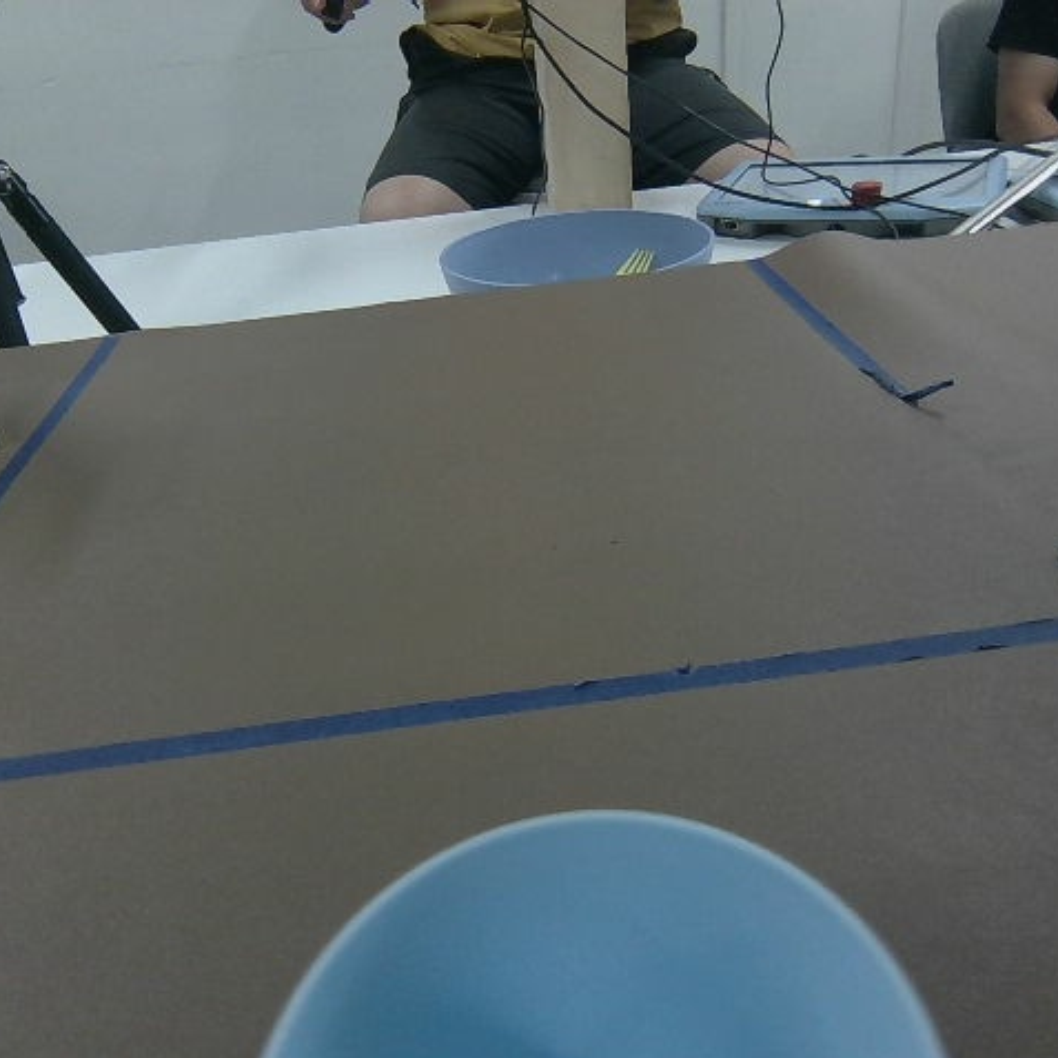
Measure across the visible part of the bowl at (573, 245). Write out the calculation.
True size ≈ 19.9 cm
Edges: (439, 261), (710, 230)
Size in the image = √((710 - 439)² + (261 - 230)²) = 273 px
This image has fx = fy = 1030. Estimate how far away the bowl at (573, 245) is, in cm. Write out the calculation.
Depth = focal length × true size / size in the image = 1030 × 19.9 / 273 = 75.1 cm
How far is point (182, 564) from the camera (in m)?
0.389
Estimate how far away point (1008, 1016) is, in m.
0.204
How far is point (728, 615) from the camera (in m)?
0.328
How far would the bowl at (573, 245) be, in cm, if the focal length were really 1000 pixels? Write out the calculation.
Depth = focal length × true size / size in the image = 1000 × 19.9 / 273 = 72.9 cm
